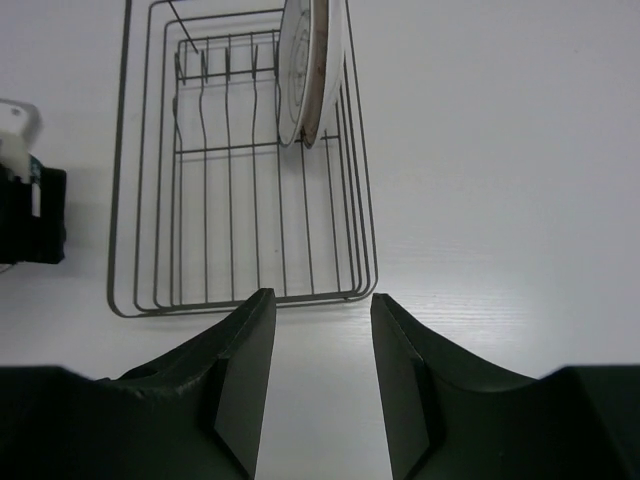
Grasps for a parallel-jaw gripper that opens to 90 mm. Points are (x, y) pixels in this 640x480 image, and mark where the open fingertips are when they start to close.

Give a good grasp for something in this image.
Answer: [[106, 258], [137, 257]]

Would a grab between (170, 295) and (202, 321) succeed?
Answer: Yes

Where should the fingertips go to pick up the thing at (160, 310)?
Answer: [[187, 296], [187, 320]]

